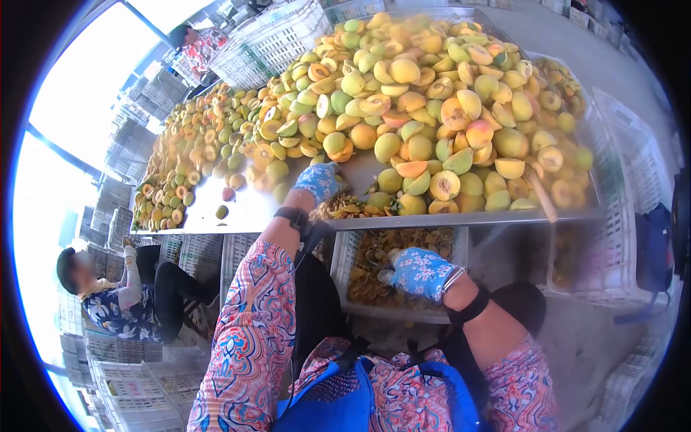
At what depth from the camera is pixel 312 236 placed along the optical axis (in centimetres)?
40.7

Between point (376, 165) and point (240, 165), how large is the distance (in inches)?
20.06

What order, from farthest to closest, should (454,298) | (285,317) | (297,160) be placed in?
(297,160) → (285,317) → (454,298)

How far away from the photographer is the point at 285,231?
34.7 cm

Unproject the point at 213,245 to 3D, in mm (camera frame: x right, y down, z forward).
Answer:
(-821, 133, 1121)

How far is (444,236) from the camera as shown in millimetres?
692

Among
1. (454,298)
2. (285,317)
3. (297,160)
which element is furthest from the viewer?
(297,160)

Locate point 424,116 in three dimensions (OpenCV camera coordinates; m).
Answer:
(0.146, -0.219, 0.397)

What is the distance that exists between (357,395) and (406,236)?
549 millimetres

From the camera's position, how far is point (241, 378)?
0.169m

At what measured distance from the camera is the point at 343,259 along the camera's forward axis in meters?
0.641

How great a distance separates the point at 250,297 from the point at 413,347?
35.4cm

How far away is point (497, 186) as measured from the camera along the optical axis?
1.173 ft

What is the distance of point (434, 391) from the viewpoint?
0.215 meters

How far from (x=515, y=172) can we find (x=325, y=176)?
377 millimetres

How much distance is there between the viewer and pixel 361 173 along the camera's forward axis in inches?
20.57

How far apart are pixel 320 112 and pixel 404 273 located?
42.6 centimetres

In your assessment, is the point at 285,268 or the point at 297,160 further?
the point at 297,160

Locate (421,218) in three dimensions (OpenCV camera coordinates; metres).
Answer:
(0.122, -0.009, 0.379)

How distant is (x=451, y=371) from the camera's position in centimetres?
21.6

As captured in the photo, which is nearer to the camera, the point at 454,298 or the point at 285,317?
the point at 454,298

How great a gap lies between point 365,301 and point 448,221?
1.264 ft
